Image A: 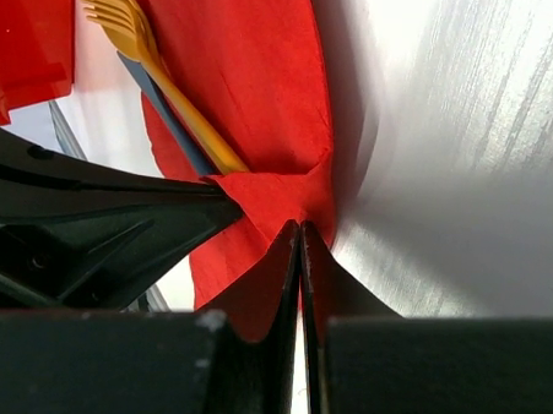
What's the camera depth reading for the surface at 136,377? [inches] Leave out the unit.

1.3

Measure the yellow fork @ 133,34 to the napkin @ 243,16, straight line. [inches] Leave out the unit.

4.1

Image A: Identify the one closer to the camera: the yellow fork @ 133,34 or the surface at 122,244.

surface at 122,244

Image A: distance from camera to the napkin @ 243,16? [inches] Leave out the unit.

6.1

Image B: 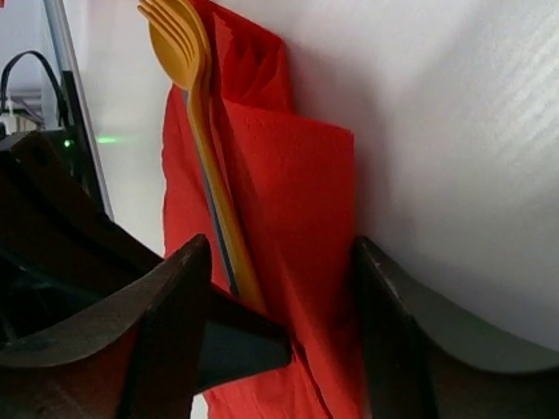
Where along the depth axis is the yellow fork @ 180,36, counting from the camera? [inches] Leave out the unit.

9.3

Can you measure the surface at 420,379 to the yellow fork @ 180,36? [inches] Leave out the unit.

8.0

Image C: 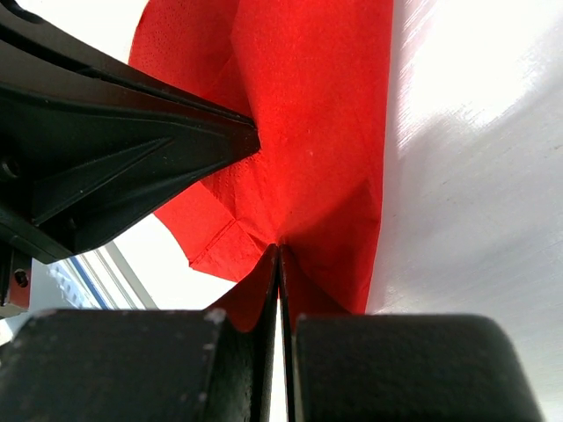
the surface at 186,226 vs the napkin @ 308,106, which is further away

surface at 186,226

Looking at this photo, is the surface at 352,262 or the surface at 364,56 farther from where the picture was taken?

surface at 352,262

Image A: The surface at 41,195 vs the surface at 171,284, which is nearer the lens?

surface at 41,195

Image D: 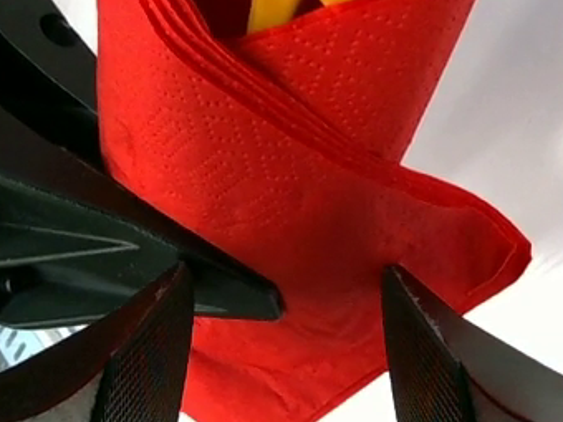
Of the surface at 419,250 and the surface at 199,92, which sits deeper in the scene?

surface at 419,250

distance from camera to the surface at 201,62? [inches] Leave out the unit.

3.9

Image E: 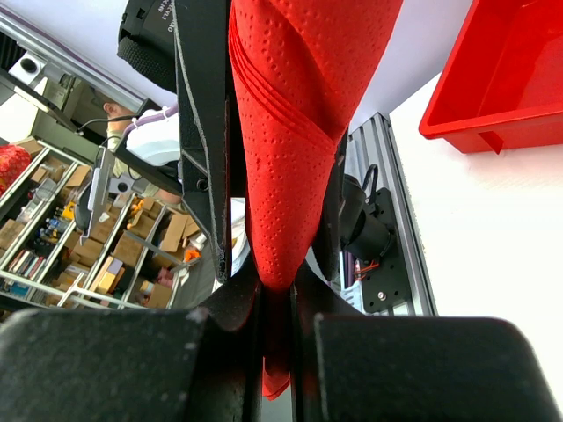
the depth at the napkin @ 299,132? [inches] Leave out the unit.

2.8

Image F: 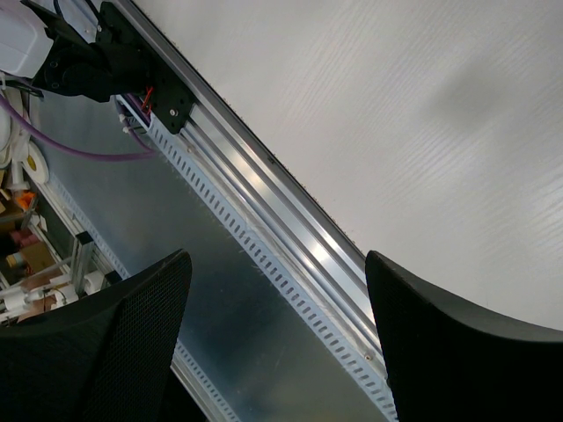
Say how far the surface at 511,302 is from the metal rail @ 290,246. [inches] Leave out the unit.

9.2

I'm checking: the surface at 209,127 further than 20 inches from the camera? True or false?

False

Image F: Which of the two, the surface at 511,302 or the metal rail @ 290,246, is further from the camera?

metal rail @ 290,246

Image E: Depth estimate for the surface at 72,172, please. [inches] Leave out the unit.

159.1

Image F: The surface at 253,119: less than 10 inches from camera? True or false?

False

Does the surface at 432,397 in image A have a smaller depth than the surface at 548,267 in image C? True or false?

True

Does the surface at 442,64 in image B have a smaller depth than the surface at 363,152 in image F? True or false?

True

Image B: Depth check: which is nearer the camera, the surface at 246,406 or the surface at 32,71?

surface at 246,406

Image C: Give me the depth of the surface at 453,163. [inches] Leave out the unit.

4.0

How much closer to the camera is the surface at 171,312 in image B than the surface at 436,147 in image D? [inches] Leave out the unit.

6.4

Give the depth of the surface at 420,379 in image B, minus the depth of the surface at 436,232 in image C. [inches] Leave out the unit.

-1.5

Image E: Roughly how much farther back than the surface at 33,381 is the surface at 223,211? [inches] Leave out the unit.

3.5

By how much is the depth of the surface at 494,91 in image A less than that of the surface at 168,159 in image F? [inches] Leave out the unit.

16.6

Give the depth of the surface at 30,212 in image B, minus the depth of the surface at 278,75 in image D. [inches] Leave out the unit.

2.4

